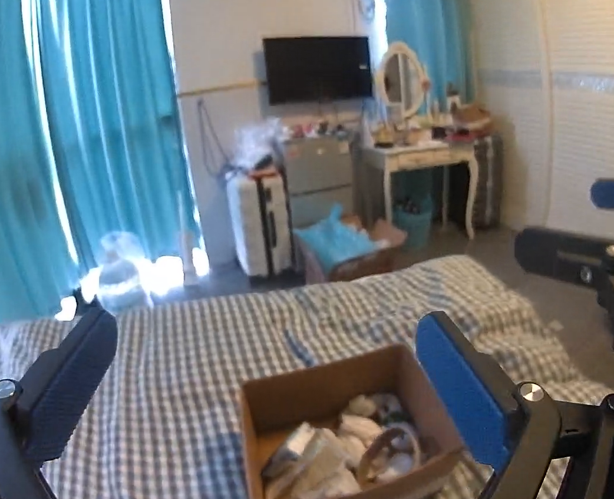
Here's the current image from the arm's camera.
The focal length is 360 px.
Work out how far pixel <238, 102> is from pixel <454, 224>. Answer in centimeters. 178.6 cm
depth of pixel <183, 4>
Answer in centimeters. 173.9 cm
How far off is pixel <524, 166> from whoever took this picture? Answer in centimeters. 221.0 cm
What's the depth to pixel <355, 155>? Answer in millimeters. 2324 mm
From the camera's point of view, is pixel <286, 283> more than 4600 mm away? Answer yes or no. No
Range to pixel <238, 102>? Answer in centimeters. 206.7 cm
